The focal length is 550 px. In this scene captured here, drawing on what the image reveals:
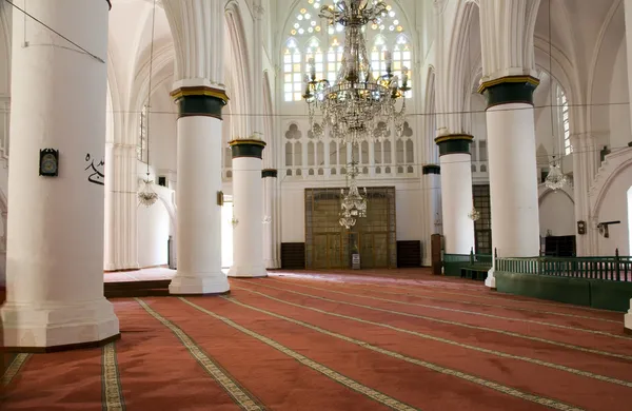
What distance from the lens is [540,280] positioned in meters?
7.85

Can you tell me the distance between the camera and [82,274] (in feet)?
15.0

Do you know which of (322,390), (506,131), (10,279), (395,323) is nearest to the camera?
(322,390)

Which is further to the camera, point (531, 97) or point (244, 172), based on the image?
point (244, 172)

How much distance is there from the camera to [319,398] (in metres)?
2.96

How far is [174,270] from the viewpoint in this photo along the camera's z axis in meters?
17.3

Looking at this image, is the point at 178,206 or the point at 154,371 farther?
the point at 178,206

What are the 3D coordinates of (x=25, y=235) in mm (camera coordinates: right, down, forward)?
(-2356, 244, 4473)

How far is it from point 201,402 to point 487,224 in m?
18.5

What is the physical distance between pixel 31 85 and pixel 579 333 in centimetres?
517

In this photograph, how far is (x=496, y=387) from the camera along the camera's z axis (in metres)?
3.11

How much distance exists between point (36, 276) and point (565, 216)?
1911 cm

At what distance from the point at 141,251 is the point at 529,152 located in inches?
532

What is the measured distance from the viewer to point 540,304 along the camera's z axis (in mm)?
7219

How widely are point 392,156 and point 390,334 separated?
1551 centimetres

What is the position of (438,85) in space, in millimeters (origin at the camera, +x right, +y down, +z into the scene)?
(3273, -3189, 14695)

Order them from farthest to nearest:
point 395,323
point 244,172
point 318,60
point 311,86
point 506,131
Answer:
point 318,60
point 244,172
point 311,86
point 506,131
point 395,323

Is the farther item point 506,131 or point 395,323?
point 506,131

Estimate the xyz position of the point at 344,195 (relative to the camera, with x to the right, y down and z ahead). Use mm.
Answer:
(918, -317, 17453)

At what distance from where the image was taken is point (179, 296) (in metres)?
8.86

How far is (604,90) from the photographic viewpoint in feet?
50.9

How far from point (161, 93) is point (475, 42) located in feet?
37.8

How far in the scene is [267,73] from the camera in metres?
18.4
